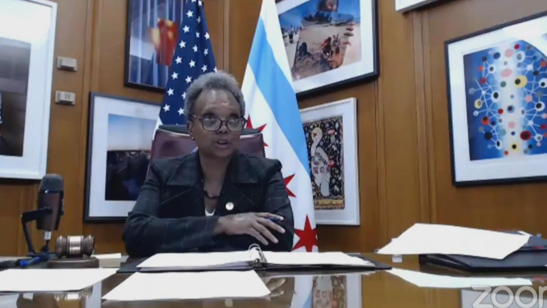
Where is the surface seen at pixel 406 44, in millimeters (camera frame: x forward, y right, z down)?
(2343, 677, -559)

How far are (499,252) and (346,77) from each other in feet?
5.92

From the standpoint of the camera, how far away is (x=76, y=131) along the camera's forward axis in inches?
101

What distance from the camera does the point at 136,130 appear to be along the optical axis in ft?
9.03

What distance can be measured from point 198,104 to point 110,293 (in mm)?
1327

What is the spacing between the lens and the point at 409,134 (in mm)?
2290

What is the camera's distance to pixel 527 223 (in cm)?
182

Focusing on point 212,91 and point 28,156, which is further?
point 28,156

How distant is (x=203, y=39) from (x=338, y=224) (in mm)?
1358

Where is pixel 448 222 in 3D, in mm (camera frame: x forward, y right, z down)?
(2084, 795, 311)

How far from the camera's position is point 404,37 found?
236cm

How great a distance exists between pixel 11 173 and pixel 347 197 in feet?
5.66

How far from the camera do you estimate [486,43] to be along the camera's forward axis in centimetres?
200

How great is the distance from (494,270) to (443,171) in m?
1.32

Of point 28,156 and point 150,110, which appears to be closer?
point 28,156

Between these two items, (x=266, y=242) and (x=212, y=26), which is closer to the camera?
(x=266, y=242)

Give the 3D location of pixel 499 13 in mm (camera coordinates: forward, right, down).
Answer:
(1984, 980, -610)

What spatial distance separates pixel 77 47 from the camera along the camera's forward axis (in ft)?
8.60

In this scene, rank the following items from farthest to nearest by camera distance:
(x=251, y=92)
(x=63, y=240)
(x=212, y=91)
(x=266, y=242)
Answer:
(x=251, y=92)
(x=212, y=91)
(x=266, y=242)
(x=63, y=240)

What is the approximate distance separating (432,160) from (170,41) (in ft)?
5.91

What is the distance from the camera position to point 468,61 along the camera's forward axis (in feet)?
6.75

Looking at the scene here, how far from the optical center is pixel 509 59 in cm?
191

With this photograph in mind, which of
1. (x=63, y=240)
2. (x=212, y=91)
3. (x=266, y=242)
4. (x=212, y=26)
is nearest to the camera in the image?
(x=63, y=240)
